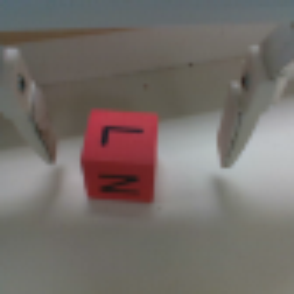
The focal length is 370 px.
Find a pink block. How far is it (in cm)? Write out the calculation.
Position in the image: (120, 155)
Opposite edges: (116, 196), (122, 112)
Apparent size = sqrt((122 - 116)**2 + (196 - 112)**2) = 84 px
Physical size ~ 4.2 cm
Distance = focal length * physical size / apparent size = 370 * 4.2 / 84 = 18.5 cm
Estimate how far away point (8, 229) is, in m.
0.179
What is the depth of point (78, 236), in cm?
17.8
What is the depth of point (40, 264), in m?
0.168
